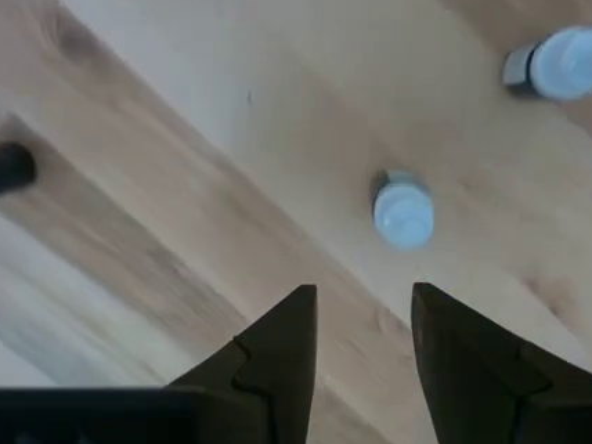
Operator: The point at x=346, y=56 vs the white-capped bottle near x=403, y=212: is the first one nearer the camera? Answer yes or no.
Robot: No
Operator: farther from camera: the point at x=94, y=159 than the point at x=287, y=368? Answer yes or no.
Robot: Yes
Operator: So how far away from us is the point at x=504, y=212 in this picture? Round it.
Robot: 0.16 metres
